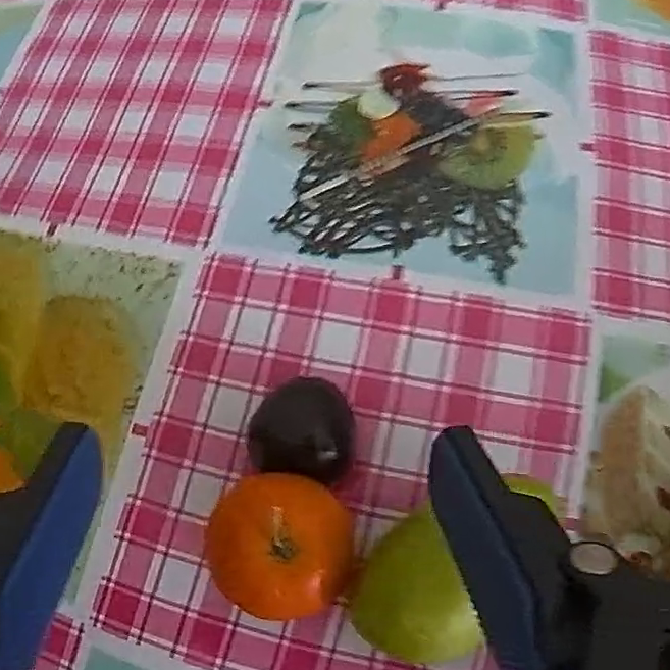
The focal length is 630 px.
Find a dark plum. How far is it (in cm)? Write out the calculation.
Pixel: (302, 430)
Opposite edges: (251, 417), (355, 438)
Apparent size = sqrt((355 - 251)^2 + (438 - 417)^2) = 106 px
Real size ≈ 2.7 cm
Depth = focal length * real size / apparent size = 630 * 2.7 / 106 = 16.0 cm
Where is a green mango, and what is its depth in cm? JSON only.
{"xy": [412, 587], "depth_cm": 11.9}
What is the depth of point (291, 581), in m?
0.129
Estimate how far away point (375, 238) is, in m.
0.192
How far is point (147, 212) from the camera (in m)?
0.213
